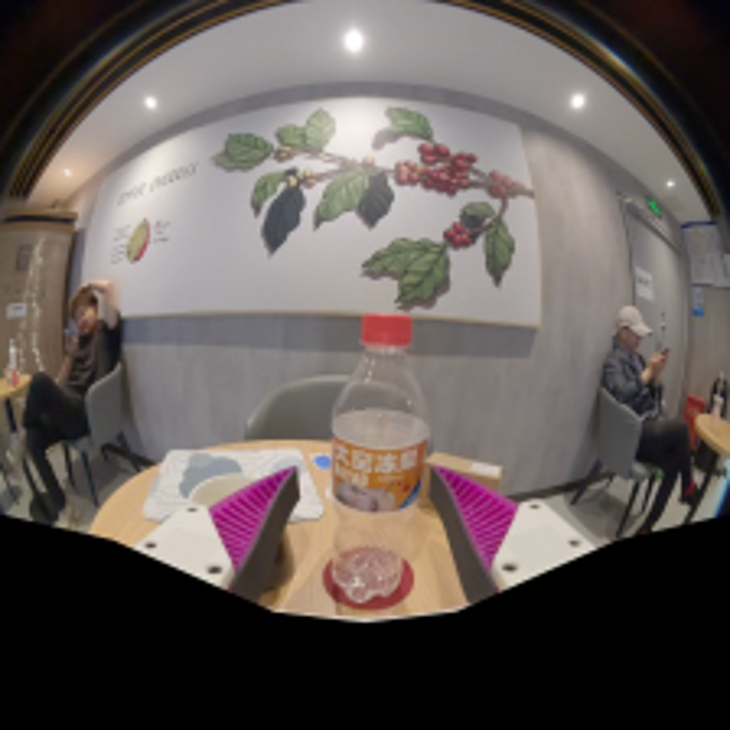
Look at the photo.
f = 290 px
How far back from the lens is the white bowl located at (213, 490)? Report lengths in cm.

approx. 22.0 cm

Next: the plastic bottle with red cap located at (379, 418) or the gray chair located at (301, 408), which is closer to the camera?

the plastic bottle with red cap

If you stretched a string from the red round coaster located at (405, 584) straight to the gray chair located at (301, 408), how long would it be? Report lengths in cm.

approx. 91.4 cm

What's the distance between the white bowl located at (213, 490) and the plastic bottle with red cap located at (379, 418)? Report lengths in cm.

approx. 18.8 cm

